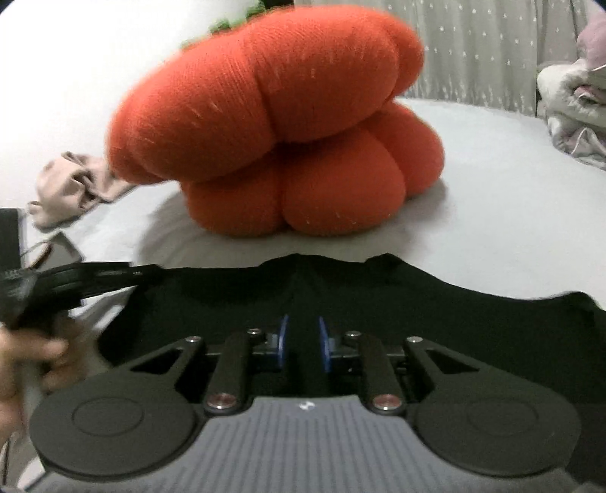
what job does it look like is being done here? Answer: it looks like a black piece of clothing on a bed is being handled or folded with grippers.
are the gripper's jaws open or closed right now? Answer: they're open
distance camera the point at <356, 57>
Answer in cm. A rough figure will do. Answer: 17 centimeters
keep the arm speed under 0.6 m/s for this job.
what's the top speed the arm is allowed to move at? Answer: under 0.6 m/s
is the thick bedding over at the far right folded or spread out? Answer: folded
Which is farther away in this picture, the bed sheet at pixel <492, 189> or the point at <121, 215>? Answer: the point at <121, 215>
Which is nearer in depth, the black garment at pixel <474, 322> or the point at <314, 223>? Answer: the black garment at pixel <474, 322>
